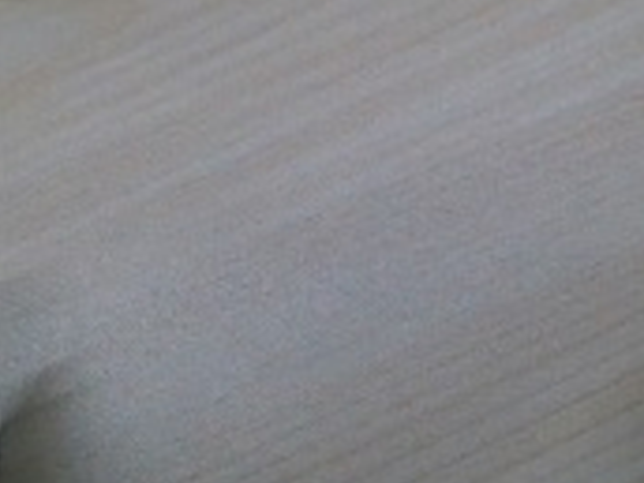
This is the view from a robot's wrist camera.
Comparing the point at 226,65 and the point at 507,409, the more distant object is the point at 226,65.
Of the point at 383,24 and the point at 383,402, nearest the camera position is the point at 383,402.
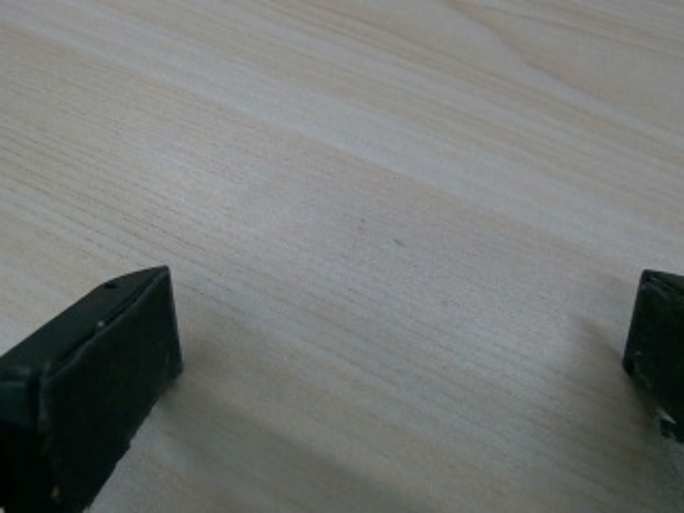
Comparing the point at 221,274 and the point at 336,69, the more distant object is the point at 336,69.
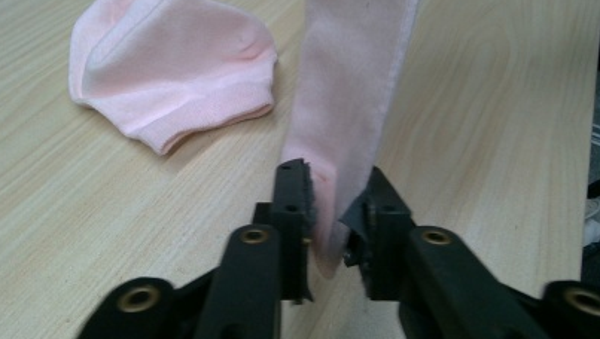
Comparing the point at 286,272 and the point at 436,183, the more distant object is the point at 436,183.
